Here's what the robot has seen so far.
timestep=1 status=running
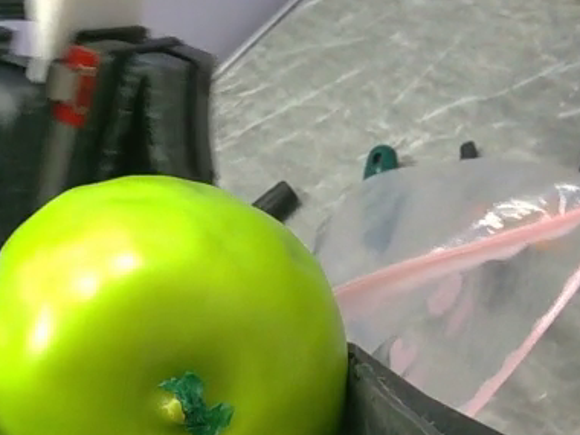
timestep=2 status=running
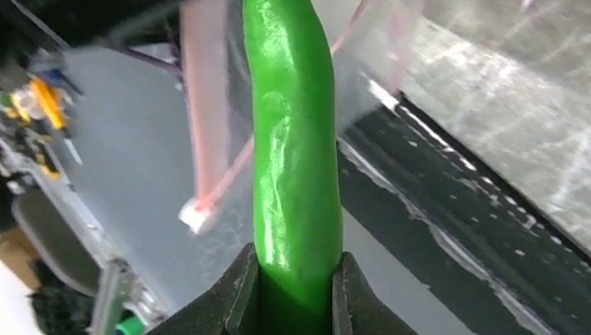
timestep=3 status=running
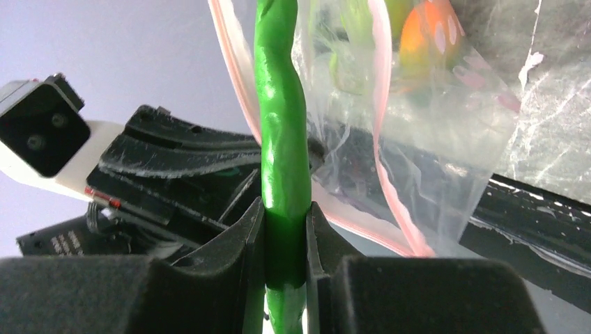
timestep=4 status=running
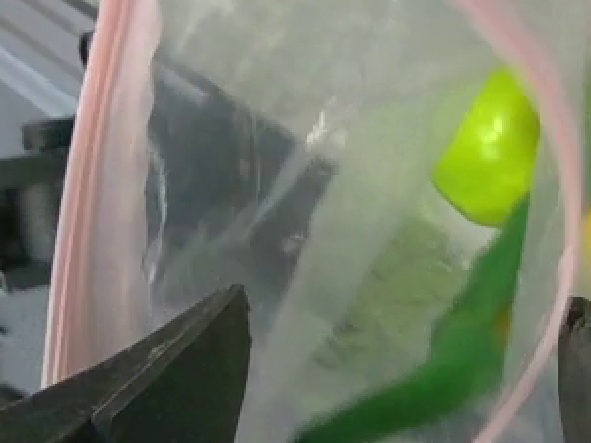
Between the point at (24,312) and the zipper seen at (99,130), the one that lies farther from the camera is the point at (24,312).
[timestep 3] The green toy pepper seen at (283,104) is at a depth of 12 centimeters.
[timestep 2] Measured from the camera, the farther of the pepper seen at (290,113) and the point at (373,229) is the point at (373,229).
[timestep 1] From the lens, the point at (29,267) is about 11 centimeters away.
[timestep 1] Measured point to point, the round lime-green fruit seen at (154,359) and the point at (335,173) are 49 centimeters apart.
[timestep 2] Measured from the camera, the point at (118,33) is 19 centimeters away.
